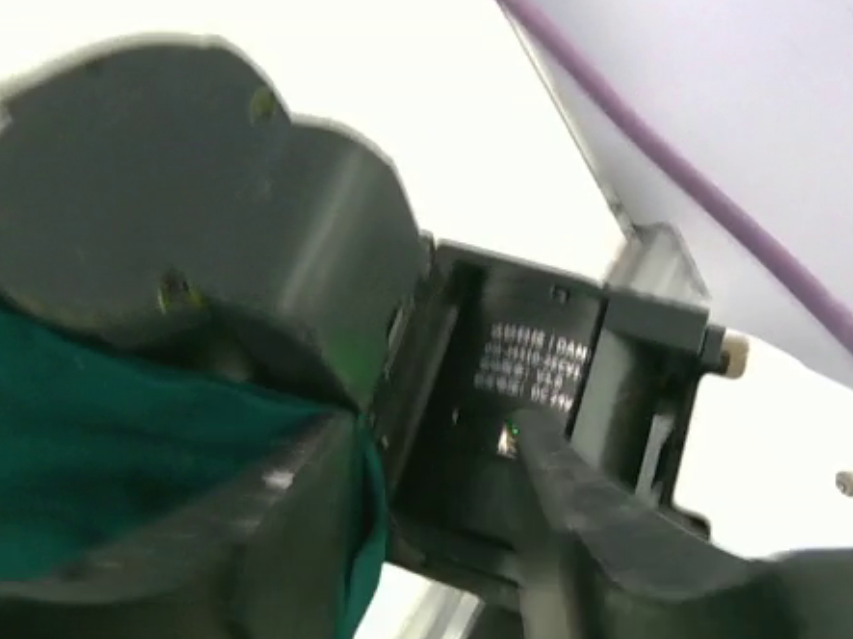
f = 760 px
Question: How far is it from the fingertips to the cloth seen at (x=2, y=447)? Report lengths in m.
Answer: About 0.075 meters.

